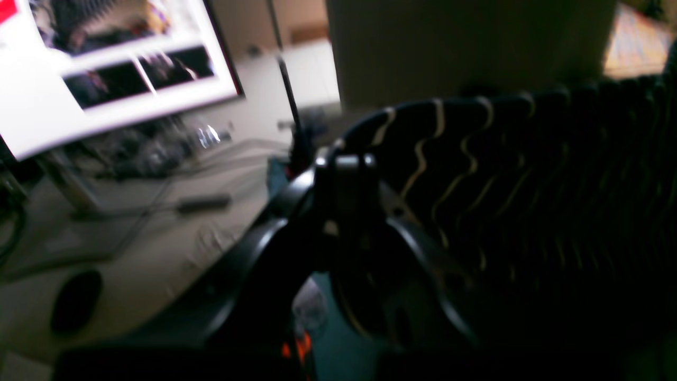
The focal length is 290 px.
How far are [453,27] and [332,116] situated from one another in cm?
33.9

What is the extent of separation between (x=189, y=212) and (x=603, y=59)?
3.573 ft

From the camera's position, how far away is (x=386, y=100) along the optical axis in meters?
0.724

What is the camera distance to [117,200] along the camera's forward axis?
68.4cm

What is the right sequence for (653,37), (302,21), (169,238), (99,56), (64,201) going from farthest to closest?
(302,21) → (653,37) → (64,201) → (169,238) → (99,56)

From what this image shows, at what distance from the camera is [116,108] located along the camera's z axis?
0.510m

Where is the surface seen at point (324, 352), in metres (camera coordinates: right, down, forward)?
(-0.025, 0.209, 0.377)

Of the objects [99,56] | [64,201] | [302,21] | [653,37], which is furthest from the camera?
[302,21]

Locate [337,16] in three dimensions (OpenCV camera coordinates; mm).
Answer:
(-13, -379, 612)

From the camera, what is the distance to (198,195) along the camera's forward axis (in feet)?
2.161

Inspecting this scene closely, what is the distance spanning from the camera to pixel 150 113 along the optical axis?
53.7 cm

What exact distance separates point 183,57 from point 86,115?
0.634 feet

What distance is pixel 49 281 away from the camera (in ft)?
1.733

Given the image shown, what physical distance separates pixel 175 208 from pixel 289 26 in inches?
70.41

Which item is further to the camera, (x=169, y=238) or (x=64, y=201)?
(x=64, y=201)

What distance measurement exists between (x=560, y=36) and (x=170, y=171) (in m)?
1.029

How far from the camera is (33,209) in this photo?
2.358 ft

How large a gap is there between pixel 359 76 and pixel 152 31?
0.415 meters

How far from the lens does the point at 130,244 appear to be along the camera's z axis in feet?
1.882

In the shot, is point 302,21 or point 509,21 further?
point 302,21

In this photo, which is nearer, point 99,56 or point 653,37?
point 99,56

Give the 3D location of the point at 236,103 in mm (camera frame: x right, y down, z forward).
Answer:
(-377, -313, 1004)

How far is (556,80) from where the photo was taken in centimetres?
74.9
